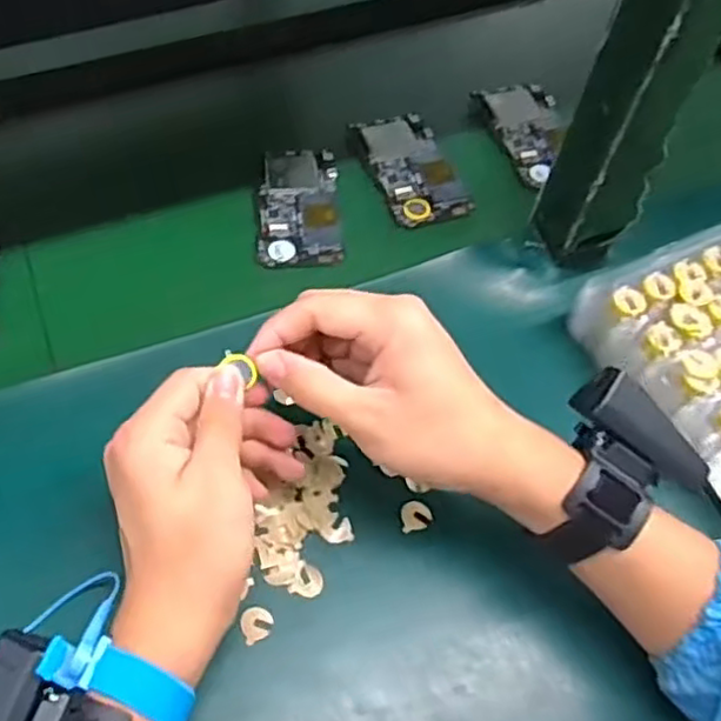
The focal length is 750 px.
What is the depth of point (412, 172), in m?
0.61
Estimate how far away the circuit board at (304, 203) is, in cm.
59.3
